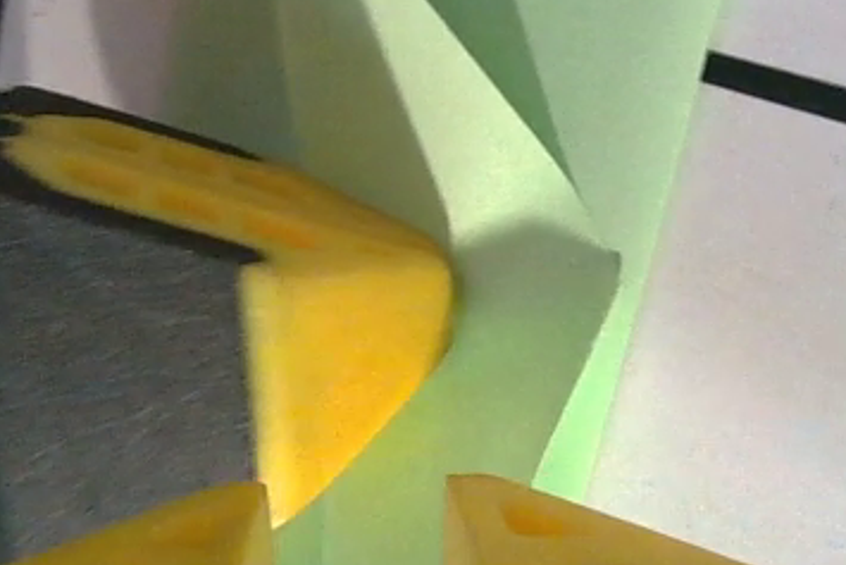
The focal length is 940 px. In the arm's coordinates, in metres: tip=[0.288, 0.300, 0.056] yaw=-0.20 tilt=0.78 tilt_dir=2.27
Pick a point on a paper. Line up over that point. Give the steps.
Paper: at (458, 29)
Going straight down, the gripper lands at: (557, 425)
Offset right in the image ≈ -0.014 m
Offset up in the image ≈ 0.055 m
Image right, in the arm's axes = (cos(yaw), sin(yaw)) = (cos(-0.20), sin(-0.20)) = (0.980, -0.199)
Image up, in the arm's axes = (-sin(yaw), cos(yaw)) = (0.199, 0.980)
Move = offset right · image right + offset up · image up = -0.014 · (0.980, -0.199) + 0.055 · (0.199, 0.980) = (-0.003, 0.057) m
Goal = tip + move = (0.288, 0.300) + (-0.003, 0.057) = (0.285, 0.357) m
Length of the move = √((-0.003)² + 0.057²) = 0.057 m
Lined up before the move (within 0.02 m)? 0.057 ≥ 0.02, so no
